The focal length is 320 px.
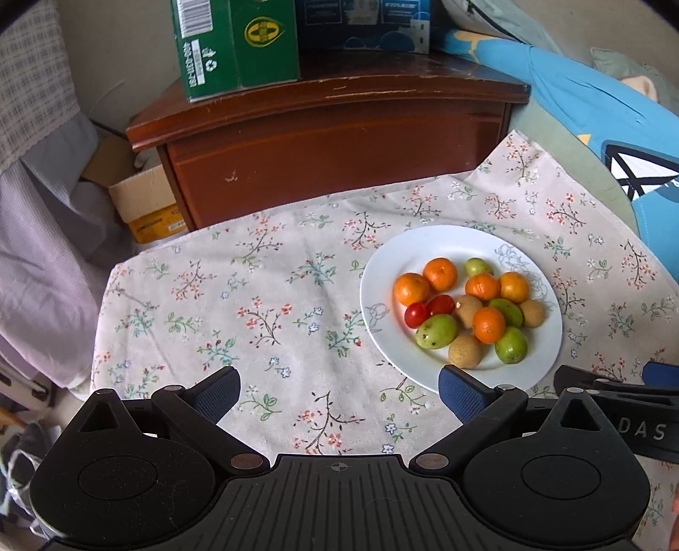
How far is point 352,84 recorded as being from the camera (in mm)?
270

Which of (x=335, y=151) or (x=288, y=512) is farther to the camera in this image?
(x=335, y=151)

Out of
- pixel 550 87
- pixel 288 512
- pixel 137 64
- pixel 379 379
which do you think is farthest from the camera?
pixel 137 64

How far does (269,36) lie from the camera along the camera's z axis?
8.43 inches

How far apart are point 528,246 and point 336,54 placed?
39.6cm

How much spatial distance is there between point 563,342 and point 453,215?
20.6cm

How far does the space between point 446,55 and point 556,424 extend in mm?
583

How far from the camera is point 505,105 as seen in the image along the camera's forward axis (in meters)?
0.340

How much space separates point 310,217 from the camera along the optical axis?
14.60 inches

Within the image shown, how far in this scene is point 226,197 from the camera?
34.6 cm

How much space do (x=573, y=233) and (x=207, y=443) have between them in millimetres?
424

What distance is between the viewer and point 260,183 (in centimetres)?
34.7

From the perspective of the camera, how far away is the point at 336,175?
0.371 metres

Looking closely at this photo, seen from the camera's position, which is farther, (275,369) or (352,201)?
(352,201)

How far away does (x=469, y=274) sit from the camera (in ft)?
0.974

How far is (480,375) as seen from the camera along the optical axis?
237 millimetres

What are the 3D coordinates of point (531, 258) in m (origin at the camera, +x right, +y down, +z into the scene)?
(0.227, -0.041, 0.326)

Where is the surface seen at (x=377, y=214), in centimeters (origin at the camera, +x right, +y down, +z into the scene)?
(4.3, -9.3, 36.5)

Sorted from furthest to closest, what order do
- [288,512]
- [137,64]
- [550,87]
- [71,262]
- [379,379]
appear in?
[137,64] → [71,262] → [550,87] → [379,379] → [288,512]

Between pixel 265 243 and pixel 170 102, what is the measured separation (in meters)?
0.210

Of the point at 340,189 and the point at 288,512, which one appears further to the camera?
the point at 340,189

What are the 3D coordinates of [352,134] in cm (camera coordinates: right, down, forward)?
(1.4, -18.1, 33.0)

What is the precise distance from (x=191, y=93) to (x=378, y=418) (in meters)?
0.341
